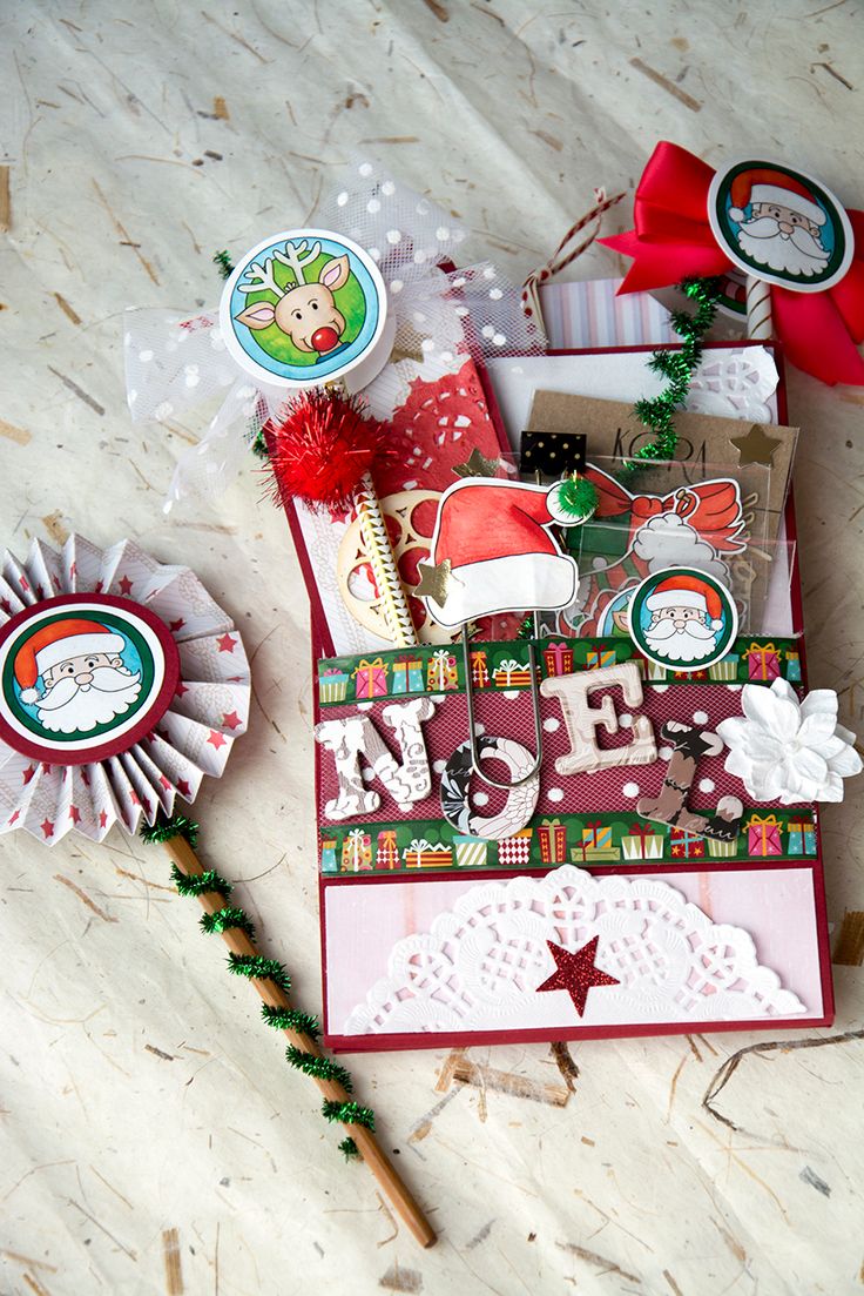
I'd like the distance from the camera to the red glitter star near (576, 972).
Answer: Approximately 445 millimeters
What distance is the polka dot tulle ribbon near (412, 301) from the camera at?
Answer: Approximately 463 millimeters
From where this photo was taken, how far away is the red pom pom near (324, 449)?
Answer: Approximately 445 millimeters
depth of the wooden dowel stick near (312, 1047)
Answer: Approximately 461 millimeters
distance from camera to the santa hat die cut near (498, 551)?
Answer: Approximately 449 millimeters
From the red glitter star near (576, 972), how far is the polka dot tulle ribbon near (412, 301)?
Answer: Approximately 189 millimeters
Find the distance between point (364, 363) and the camera.
Answer: Approximately 457 millimeters
At what distance from the camera does point (410, 873) appear?
Answer: Approximately 449 millimeters
